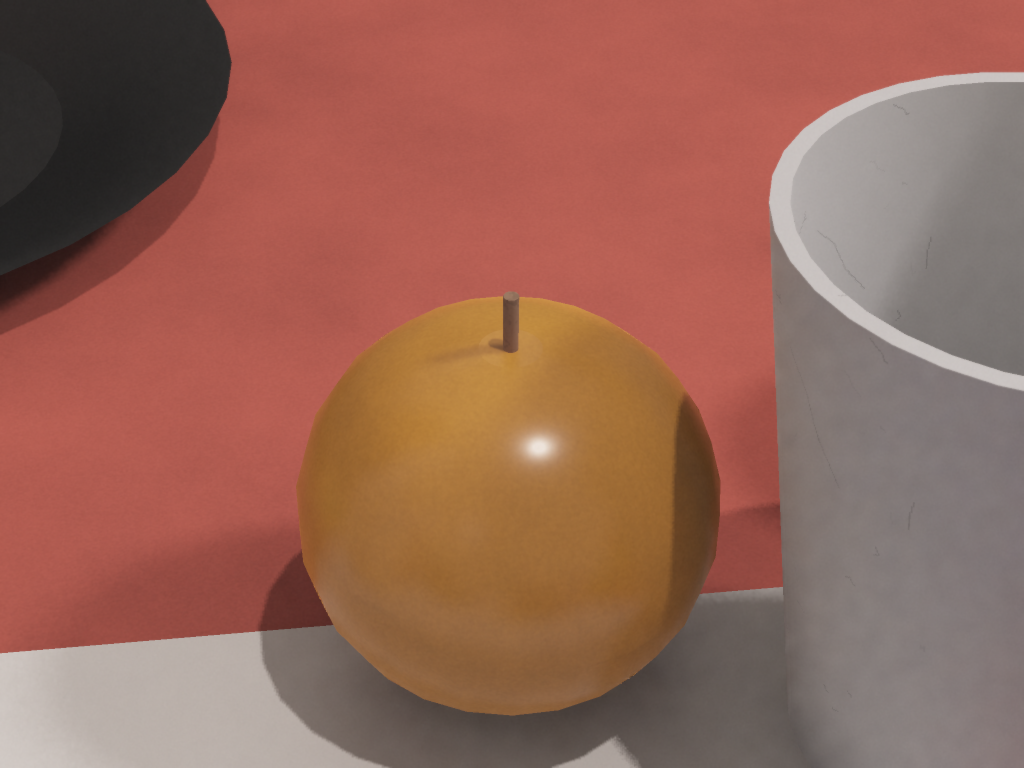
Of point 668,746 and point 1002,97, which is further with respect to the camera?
point 668,746

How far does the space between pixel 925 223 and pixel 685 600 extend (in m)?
0.07

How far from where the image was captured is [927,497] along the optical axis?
0.26m

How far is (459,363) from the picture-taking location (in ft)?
1.00

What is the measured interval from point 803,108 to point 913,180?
0.651 ft

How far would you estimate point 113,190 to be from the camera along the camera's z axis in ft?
1.43

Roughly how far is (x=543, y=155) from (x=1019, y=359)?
0.596 feet

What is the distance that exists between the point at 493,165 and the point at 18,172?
11.5cm

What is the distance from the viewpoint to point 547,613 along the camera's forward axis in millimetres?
295

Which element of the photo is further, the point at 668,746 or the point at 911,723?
the point at 668,746

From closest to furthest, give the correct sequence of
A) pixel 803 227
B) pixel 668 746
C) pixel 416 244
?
1. pixel 803 227
2. pixel 668 746
3. pixel 416 244

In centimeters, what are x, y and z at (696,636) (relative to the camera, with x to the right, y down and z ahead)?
(3.3, 4.6, 34.8)

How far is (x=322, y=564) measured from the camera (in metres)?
0.31

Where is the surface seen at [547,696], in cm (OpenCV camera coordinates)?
(0.6, 5.0, 30.8)

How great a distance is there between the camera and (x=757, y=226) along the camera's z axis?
1.498 ft

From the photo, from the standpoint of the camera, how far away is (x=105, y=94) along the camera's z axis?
0.48m

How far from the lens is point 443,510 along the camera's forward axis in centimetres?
29.2

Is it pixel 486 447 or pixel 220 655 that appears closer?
pixel 486 447

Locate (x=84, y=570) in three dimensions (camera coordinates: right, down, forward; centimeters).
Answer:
(-8.0, 3.5, 36.2)

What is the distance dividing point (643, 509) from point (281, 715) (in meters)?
0.08

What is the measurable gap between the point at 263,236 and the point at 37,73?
0.313ft

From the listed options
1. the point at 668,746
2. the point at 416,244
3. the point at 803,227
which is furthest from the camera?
the point at 416,244

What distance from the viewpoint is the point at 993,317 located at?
0.32 meters
